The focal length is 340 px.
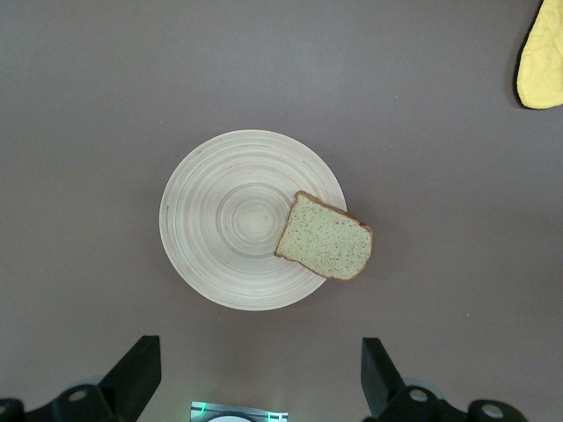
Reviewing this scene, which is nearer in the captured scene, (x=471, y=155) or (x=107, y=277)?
(x=471, y=155)

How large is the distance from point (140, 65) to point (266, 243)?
34.1cm

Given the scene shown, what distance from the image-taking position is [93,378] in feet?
2.171

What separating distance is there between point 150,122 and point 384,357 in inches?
20.60

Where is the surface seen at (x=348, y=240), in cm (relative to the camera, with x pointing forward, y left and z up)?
(52.3, -9.9, -3.9)

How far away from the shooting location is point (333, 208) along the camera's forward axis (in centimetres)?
52.5

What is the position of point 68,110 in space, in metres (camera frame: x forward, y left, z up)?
(0.536, 0.343, 0.166)

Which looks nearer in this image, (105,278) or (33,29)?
(33,29)

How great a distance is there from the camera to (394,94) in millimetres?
527

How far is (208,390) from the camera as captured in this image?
669 millimetres

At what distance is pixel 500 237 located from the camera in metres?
0.584

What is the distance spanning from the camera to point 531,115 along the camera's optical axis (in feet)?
1.750

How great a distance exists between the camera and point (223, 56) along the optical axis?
1.691 ft

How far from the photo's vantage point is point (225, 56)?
0.515 m

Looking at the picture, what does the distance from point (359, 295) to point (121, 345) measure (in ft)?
1.499

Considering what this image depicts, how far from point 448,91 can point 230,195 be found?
14.90 inches

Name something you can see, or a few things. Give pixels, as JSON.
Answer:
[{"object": "toaster", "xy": [255, 415]}]

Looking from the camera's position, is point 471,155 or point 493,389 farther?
point 493,389
